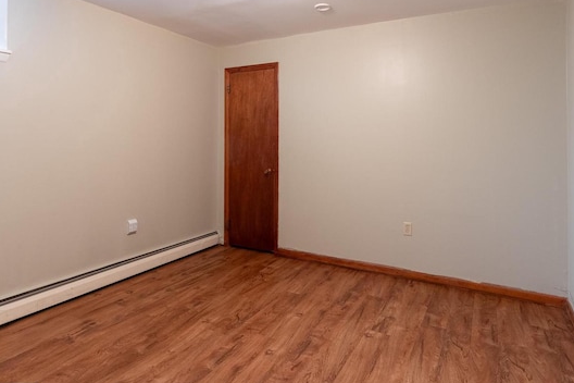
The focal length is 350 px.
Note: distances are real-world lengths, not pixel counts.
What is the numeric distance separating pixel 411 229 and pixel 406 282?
491mm

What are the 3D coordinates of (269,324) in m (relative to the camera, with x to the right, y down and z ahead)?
(-0.12, 0.92, 2.47)

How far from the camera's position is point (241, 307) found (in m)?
2.75

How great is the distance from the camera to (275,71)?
3845 millimetres

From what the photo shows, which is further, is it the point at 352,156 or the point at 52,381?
the point at 352,156

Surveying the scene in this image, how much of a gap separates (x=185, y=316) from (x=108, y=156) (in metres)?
1.59

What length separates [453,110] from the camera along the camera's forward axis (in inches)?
115

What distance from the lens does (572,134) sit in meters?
2.39

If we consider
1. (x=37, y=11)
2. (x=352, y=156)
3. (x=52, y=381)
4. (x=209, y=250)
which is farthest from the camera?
(x=209, y=250)

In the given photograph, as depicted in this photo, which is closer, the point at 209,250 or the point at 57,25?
the point at 57,25

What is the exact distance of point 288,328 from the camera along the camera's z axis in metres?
2.42

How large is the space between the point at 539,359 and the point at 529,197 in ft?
4.16

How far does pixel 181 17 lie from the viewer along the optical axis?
3.21 meters

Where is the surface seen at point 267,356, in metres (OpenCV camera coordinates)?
(-0.11, 0.96, 2.11)

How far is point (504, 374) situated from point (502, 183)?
1532mm

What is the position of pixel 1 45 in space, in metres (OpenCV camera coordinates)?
(-1.94, -1.00, 2.48)

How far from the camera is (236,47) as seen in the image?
13.5ft

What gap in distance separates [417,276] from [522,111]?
1681 millimetres

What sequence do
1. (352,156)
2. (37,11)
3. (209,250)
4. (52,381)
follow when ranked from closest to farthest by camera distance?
(52,381), (37,11), (352,156), (209,250)

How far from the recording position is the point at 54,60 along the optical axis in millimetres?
2765

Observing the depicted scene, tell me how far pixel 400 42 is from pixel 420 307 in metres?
2.32

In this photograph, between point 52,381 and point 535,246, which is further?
point 535,246

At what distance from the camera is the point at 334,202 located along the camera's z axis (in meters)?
3.64
